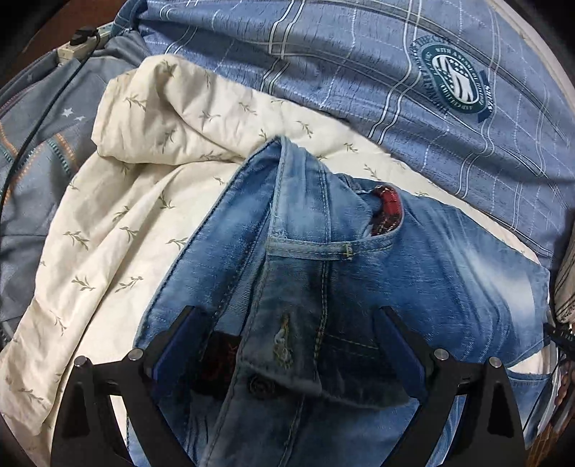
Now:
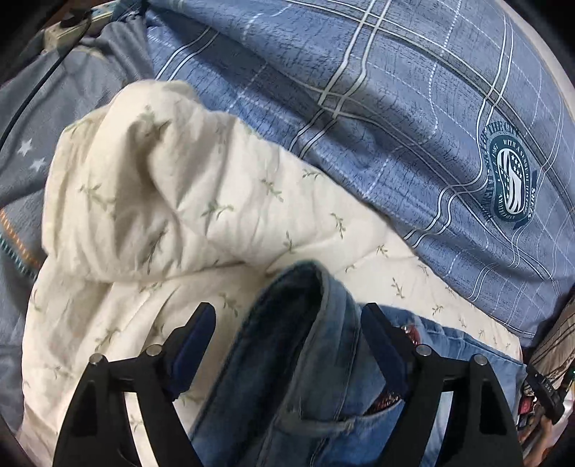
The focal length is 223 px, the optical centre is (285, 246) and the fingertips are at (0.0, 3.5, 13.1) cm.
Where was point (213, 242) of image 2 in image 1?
[208, 134]
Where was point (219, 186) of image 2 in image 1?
[209, 105]
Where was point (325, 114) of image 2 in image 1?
[279, 61]
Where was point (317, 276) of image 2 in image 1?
[280, 142]
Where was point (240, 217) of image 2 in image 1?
[225, 119]
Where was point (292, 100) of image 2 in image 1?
[255, 59]
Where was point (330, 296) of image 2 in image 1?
[287, 149]
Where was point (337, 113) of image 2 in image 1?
[283, 54]
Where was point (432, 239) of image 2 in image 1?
[395, 134]
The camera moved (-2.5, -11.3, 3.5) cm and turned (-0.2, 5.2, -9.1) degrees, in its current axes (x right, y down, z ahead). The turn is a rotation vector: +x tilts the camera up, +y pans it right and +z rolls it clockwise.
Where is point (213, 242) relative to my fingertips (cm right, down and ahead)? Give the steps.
Match in image 1: (208, 134)
Lens distortion: too large to triangulate
Depth ≈ 13.8 cm
Right of the camera ≈ -4.6 cm
Down from the camera ≈ -0.3 cm
Offset = (right, down, depth) - fingertips = (-4.6, -0.3, 13.8) - (0.0, 3.5, 13.1) = (-4.6, -3.8, 0.7) cm
Between the fingers? no
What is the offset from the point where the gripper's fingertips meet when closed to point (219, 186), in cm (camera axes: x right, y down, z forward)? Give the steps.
Match in image 1: (209, 105)
Lens distortion: too large to triangulate
Depth ≈ 13.7 cm
Right of the camera ≈ -4.3 cm
Down from the camera ≈ -3.9 cm
Offset = (right, down, depth) - fingertips = (-4.3, -3.9, 13.7) - (0.0, 3.5, 13.1) = (-4.3, -7.4, 0.6) cm
Between the fingers? no
